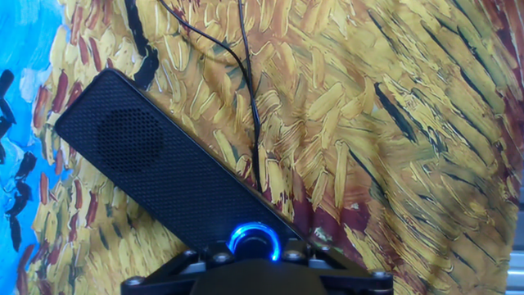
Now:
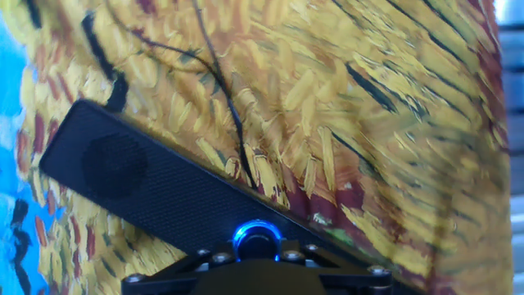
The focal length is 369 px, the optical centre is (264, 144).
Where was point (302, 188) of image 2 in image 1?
[309, 199]
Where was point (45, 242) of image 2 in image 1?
[45, 200]
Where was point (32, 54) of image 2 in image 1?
[69, 15]
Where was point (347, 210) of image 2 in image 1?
[349, 230]
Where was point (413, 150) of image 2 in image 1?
[426, 183]
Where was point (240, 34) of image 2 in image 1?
[276, 36]
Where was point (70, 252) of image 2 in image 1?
[68, 215]
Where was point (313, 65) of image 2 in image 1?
[344, 79]
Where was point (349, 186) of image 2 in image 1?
[356, 207]
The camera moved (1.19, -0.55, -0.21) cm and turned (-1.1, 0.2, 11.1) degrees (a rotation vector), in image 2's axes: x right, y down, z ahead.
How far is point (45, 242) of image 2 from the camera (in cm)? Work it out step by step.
Match in image 1: (45, 200)
Lens distortion: small
Without the rotation = (45, 200) rotated by (1.1, -0.2, -11.1) degrees = (58, 234)
Disparity in x = 58 - 45 = 13 px
Pixels from centre = 58 - 264 = -206 px
Depth = (focal length × move right - pixels from centre × move ahead) / disparity = (369 × 1.19 - (-206) × (-0.21)) / 13 = (439.11 - 43.26) / 13 = 395.85 / 13 = 30.5 cm
